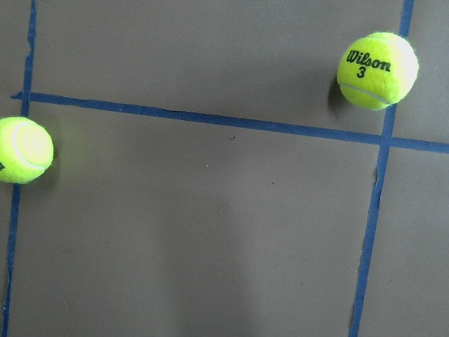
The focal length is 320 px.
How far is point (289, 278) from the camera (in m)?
0.357
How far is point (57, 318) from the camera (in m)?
0.384
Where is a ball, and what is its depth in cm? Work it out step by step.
Location: (377, 68)
Opposite edges: (363, 38), (392, 103)
Span in pixels = sqrt((392 - 363)**2 + (103 - 38)**2) = 71 px
Actual span ~ 6.4 cm
Distance from the camera = focal length * actual span / span in pixels = 320 * 6.4 / 71 = 28.8 cm
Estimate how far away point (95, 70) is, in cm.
36.3
